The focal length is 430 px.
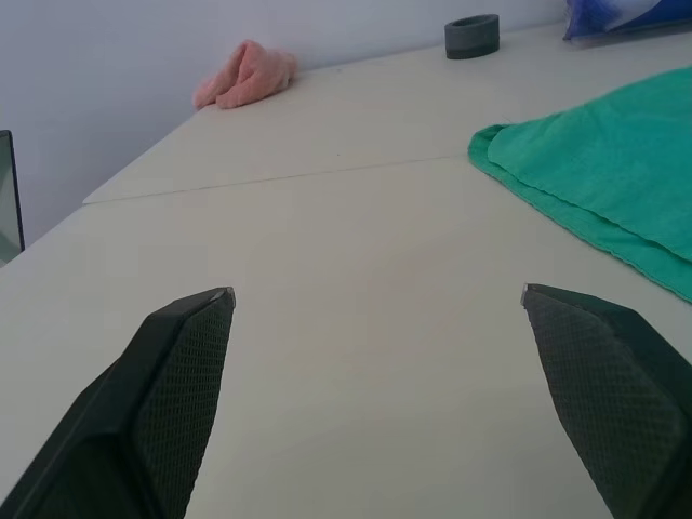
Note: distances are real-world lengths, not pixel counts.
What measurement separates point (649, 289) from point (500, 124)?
0.171 meters

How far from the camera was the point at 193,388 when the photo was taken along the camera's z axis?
7.5 centimetres

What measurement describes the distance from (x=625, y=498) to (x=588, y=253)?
14.6 cm

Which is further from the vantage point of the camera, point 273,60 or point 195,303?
point 273,60

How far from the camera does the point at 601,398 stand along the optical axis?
0.071 meters

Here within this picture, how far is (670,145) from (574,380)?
0.727ft

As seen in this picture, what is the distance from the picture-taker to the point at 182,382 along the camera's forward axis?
7.0cm

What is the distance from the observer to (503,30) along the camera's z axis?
22.44 inches

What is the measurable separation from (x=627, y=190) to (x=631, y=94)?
105mm

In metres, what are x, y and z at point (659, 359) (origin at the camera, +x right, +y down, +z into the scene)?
(0.046, 0.015, 0.063)

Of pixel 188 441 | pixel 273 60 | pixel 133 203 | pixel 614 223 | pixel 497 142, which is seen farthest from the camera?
pixel 273 60

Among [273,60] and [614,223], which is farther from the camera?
[273,60]

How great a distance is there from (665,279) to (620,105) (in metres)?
0.152

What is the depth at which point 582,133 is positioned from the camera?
26.3 cm

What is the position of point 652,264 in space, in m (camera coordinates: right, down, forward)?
(0.127, 0.001, 0.175)

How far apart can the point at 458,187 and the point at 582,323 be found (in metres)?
0.194

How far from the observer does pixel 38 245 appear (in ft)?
1.111

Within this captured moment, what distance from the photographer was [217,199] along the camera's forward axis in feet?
1.075

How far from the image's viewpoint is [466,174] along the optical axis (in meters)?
0.273

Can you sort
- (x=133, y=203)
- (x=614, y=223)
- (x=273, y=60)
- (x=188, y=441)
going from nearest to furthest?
(x=188, y=441), (x=614, y=223), (x=133, y=203), (x=273, y=60)

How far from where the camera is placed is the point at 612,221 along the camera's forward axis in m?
0.198

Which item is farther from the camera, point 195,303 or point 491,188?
point 491,188

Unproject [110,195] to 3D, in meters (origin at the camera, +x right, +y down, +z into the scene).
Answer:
(-0.227, -0.063, 0.405)
